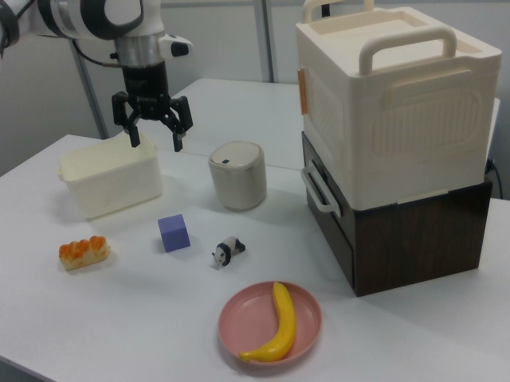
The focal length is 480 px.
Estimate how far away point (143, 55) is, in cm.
80.4
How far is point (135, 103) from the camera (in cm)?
88.4
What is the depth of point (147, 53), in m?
0.805
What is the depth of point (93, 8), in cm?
68.6
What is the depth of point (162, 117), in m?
0.874
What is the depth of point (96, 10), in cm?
68.9
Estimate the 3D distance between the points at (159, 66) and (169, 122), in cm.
9.9
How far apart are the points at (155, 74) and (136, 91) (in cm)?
4.6
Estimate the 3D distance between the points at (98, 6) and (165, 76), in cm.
19.2
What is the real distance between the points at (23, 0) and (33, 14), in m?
0.022
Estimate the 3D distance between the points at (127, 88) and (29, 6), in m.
0.195
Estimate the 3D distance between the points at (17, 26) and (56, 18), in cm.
5.7
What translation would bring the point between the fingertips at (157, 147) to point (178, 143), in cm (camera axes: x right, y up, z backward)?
4.6, 0.5, 2.8
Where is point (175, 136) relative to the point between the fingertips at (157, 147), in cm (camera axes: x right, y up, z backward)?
4.2, 1.7, 3.8
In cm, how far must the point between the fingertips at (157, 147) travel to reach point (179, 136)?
6.4
